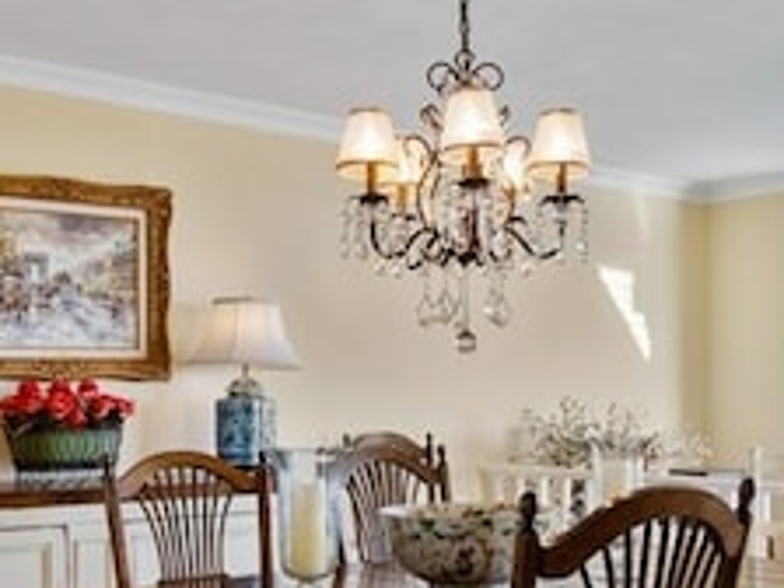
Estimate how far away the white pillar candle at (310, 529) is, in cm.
237.9
